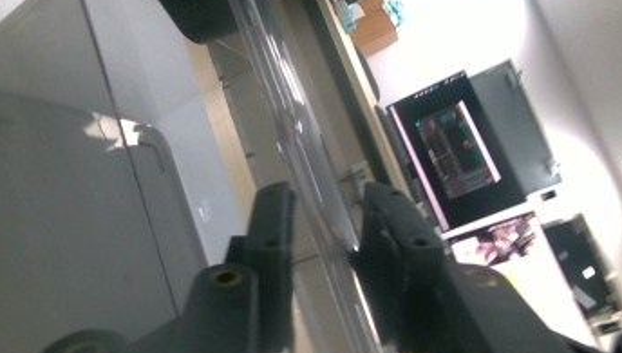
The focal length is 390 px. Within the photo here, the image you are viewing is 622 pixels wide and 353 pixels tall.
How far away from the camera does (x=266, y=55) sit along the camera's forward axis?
108 millimetres

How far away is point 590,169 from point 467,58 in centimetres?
151.4

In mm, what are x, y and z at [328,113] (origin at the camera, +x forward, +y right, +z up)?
(1476, 62, 234)

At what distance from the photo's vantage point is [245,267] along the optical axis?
0.071 meters

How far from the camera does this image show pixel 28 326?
16.0 centimetres

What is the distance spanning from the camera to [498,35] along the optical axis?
12.492 feet

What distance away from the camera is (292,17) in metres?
1.531

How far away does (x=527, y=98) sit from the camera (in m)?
3.773

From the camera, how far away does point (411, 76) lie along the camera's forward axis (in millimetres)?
3943

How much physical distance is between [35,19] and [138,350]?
0.148m

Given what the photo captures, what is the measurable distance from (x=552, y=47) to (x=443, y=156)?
283.3 cm

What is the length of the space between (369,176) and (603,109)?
3242 millimetres

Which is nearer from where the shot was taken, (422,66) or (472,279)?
(472,279)

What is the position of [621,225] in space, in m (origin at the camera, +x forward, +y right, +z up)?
(3.676, 2.818, -0.448)

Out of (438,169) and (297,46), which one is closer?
(297,46)

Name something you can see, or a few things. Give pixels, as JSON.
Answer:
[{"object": "clear lid", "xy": [290, 129]}, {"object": "grey box", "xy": [64, 210]}]

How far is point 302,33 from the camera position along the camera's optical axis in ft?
4.968

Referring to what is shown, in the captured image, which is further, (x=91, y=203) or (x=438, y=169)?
(x=438, y=169)
